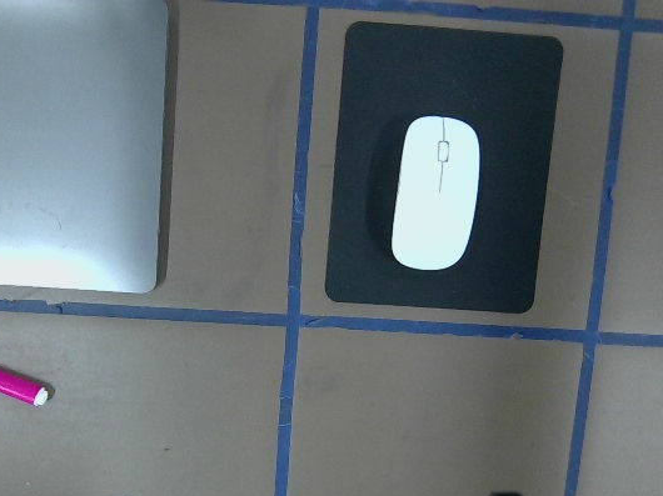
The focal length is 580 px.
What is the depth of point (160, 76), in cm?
42.3
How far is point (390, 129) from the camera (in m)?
0.44
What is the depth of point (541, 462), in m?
0.48
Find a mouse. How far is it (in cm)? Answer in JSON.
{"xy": [439, 169], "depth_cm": 42.1}
